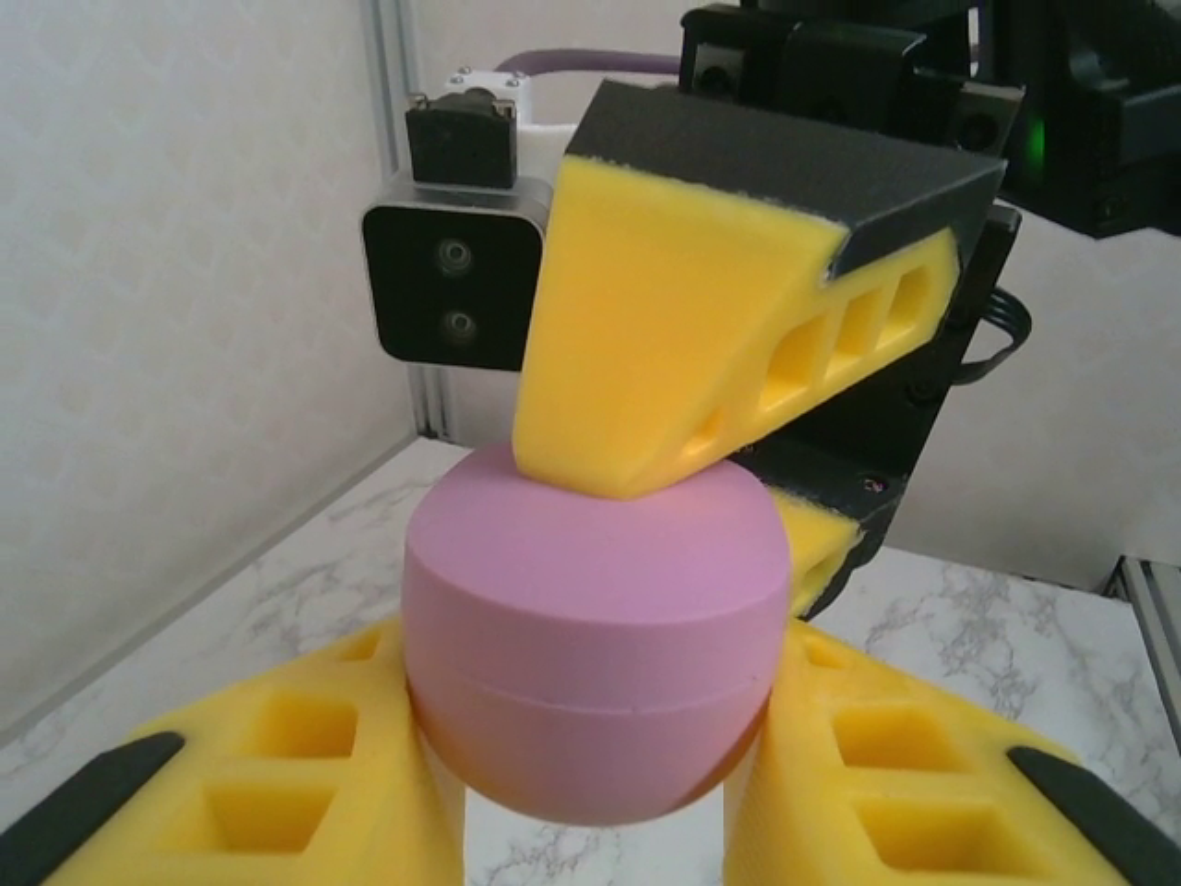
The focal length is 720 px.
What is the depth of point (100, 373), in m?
0.505
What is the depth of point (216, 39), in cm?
53.3
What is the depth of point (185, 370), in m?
0.568
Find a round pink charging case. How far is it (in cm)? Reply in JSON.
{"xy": [596, 637], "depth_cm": 5.6}
